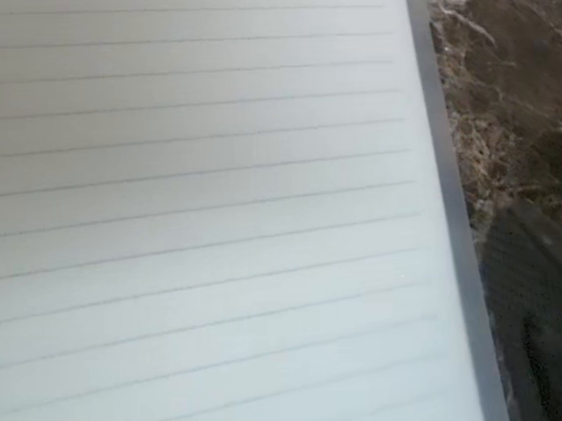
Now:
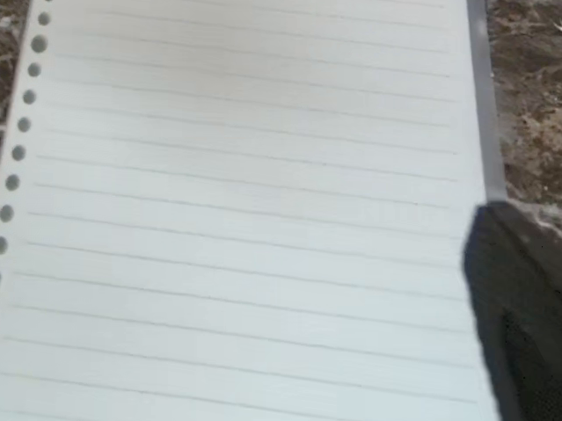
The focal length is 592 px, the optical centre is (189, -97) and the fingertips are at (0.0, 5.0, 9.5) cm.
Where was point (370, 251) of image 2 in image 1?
[310, 60]
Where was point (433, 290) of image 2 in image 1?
[376, 87]
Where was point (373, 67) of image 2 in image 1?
out of view
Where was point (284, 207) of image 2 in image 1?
[219, 29]
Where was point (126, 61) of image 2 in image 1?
out of view
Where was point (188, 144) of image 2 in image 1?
out of view
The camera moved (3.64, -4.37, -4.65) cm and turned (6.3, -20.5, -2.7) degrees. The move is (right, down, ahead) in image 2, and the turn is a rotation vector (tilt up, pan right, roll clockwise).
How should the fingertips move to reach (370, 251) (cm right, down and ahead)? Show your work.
In image 1: (310, 60)
Lens distortion: small
With the camera's turn undone = (310, 60) rotated by (-6.3, 20.5, 2.7) degrees = (559, 176)
Parallax in x = 559 - 370 = 189 px
Pixels from centre = 559 - 189 = 370 px
Depth = (focal length × move right - pixels from centre × move ahead) / parallax = (592 × 3.64 - 370 × (-4.65)) / 189 = (2154.88 - (-1720.5)) / 189 = 3875.38 / 189 = 20.5 cm
Right of the camera ≈ 6.3 cm
Down from the camera ≈ 11.3 cm
From the fingertips = (right, down, depth) - fingertips = (6.3, 11.3, 20.5) - (0.0, 5.0, 9.5) = (6.3, 6.3, 11.0) cm
Would closing now pinch that exact spot? no
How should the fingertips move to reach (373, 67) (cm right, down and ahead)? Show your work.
In image 1: out of view, so can't triangulate
Depth ≈ 23.8 cm
Right of the camera ≈ 7.4 cm
Down from the camera ≈ 6.2 cm
From the fingertips = (right, down, depth) - fingertips = (7.4, 6.2, 23.8) - (0.0, 5.0, 9.5) = (7.4, 1.2, 14.3) cm
Would closing now pinch that exact spot? no
